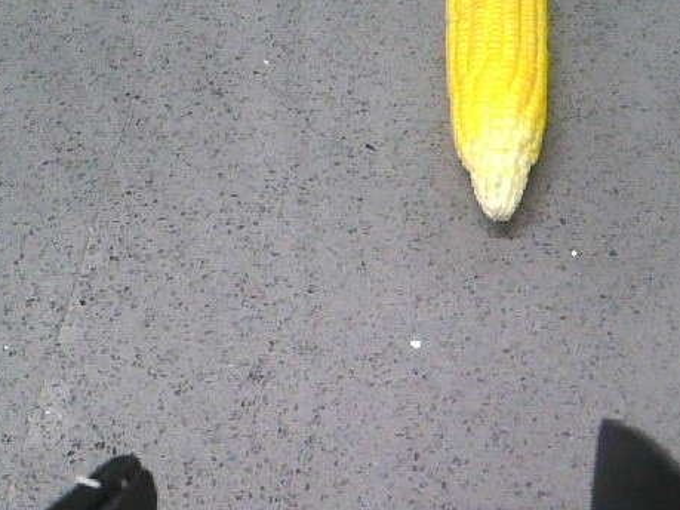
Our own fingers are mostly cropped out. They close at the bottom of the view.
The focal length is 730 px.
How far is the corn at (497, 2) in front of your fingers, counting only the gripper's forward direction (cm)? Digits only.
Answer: 28
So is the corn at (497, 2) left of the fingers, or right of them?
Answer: right
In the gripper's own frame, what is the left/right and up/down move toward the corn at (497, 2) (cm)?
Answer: right 6 / up 8
